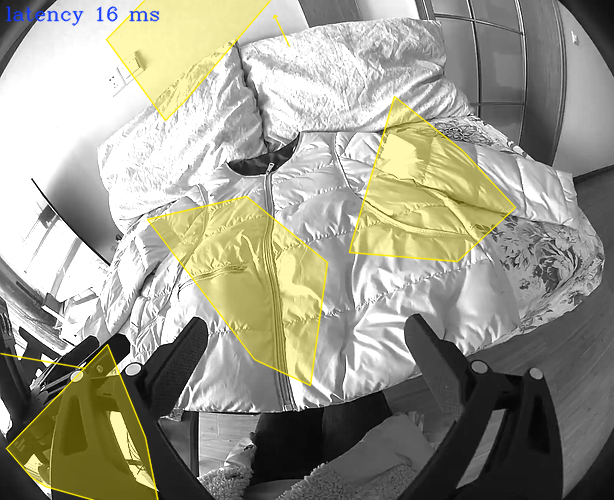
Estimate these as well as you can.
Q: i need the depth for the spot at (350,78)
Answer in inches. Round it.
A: 18
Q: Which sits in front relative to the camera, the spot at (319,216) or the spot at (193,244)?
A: spot at (319,216)
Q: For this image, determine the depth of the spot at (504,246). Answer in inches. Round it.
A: 10
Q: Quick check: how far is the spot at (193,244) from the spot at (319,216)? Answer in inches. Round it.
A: 10
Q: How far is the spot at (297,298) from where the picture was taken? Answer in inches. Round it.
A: 11
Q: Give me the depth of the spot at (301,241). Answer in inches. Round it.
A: 12
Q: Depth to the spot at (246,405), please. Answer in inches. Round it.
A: 8
